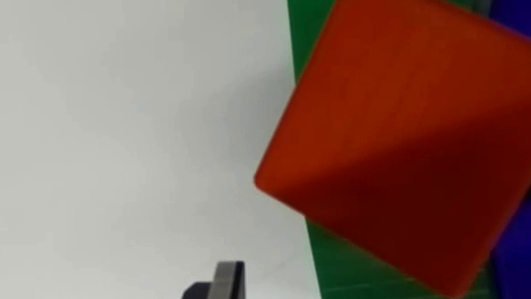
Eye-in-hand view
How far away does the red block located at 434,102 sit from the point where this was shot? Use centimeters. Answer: 11.8 centimeters
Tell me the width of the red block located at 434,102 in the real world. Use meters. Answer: 0.049 meters
